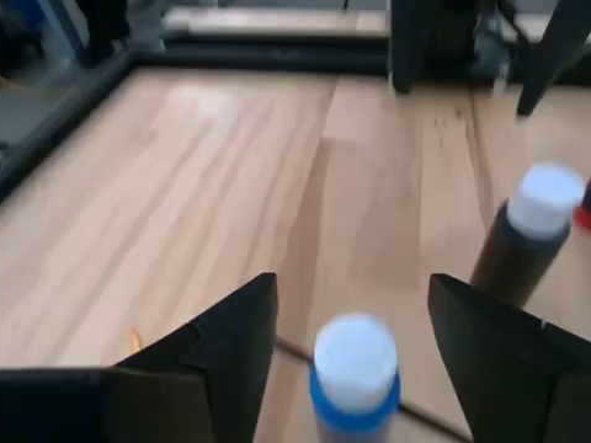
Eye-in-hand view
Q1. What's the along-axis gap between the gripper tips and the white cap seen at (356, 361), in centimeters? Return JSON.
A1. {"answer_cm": 0.9}

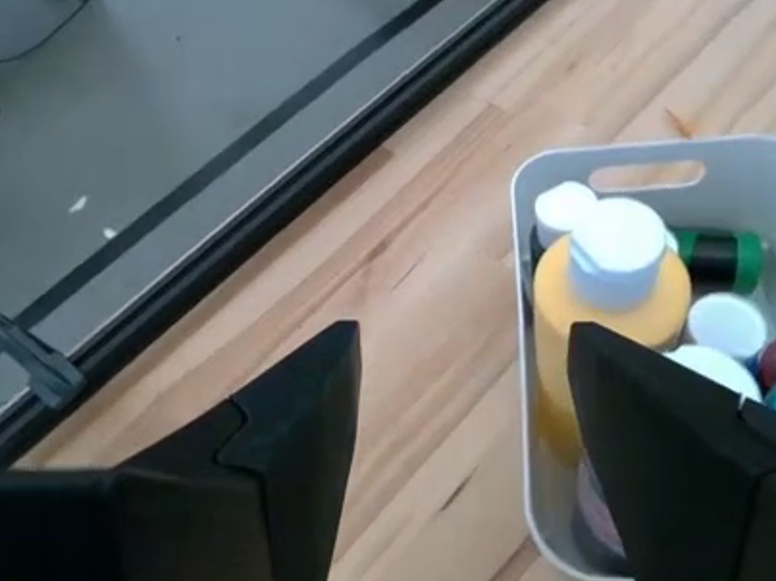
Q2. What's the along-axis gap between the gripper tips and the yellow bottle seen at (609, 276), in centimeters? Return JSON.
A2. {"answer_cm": 6.6}

